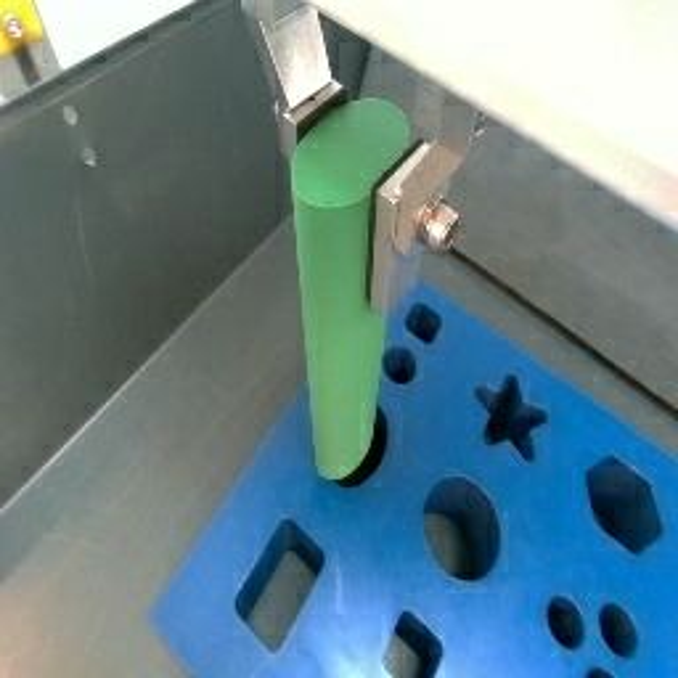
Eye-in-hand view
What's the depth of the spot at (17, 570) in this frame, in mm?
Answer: 249 mm.
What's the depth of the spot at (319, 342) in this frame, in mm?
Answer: 149 mm.
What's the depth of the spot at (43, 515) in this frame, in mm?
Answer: 264 mm.
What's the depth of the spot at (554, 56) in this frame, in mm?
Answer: 69 mm.
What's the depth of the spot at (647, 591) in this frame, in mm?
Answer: 215 mm.
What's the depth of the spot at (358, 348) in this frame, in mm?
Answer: 149 mm.
